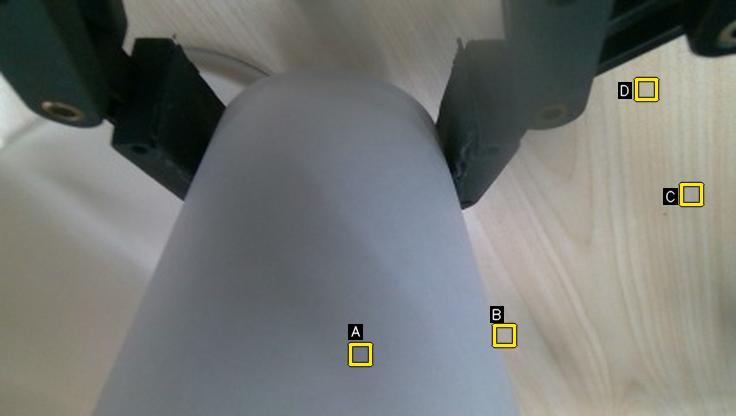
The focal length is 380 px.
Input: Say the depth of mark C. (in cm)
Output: 14.6 cm.
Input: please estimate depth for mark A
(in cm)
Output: 4.0 cm.
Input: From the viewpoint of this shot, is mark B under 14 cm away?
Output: No.
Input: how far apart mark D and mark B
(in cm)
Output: 15.1 cm.
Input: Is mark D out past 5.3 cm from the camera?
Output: Yes.
